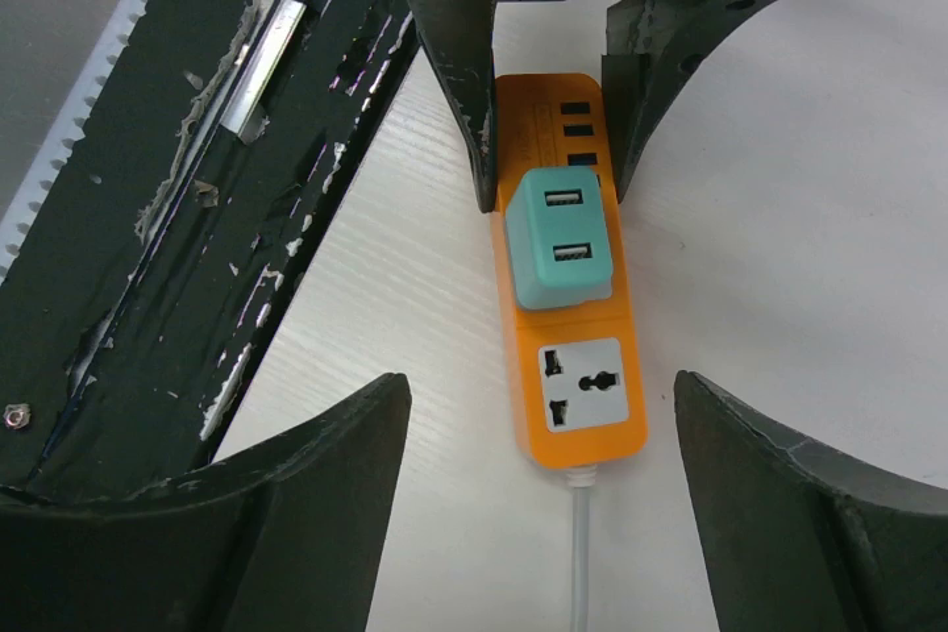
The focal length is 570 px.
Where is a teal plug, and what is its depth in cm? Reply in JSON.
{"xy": [557, 237], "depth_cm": 17.8}
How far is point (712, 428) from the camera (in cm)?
11.3
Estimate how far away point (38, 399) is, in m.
0.25
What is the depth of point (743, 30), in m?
0.27
